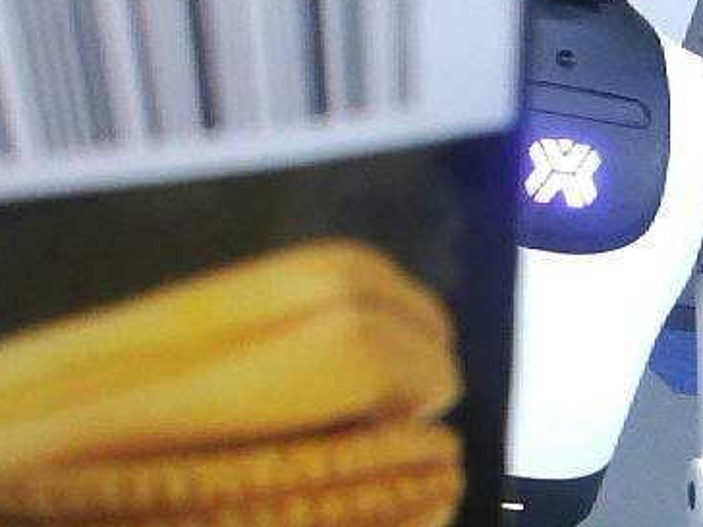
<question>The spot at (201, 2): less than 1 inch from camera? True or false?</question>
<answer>False</answer>
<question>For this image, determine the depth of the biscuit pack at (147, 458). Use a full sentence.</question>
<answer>Seen from the camera, the biscuit pack at (147, 458) lies at a depth of 2.2 inches.</answer>
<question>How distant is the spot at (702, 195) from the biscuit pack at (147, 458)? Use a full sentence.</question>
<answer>The distance separating the biscuit pack at (147, 458) and the spot at (702, 195) is roughly 30.2 inches.</answer>
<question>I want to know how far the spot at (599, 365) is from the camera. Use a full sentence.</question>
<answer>Along the camera's viewing axis, the spot at (599, 365) is 29.7 inches out.</answer>
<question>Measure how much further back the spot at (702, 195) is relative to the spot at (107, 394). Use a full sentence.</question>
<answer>Subtracting the depth of the spot at (107, 394) from that of the spot at (702, 195) gives 28.0 inches.</answer>
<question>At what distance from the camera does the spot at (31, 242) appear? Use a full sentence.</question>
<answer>The distance from the camera to the spot at (31, 242) is 2.1 inches.</answer>
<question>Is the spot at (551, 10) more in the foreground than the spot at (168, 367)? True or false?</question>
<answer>False</answer>
